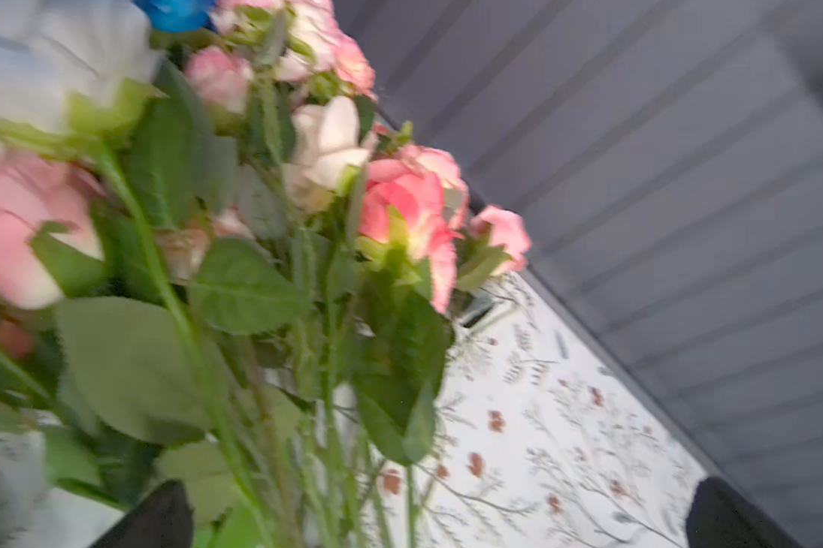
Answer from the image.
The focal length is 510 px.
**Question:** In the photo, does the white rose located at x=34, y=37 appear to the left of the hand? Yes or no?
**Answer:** yes

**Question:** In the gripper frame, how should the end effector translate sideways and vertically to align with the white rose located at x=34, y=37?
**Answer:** 13.3 centimeters to the left; 6.3 centimeters up.

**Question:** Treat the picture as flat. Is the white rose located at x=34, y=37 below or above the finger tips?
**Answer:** Above.

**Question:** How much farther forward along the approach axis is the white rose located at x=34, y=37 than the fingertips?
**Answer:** Roughly 11.7 centimeters.

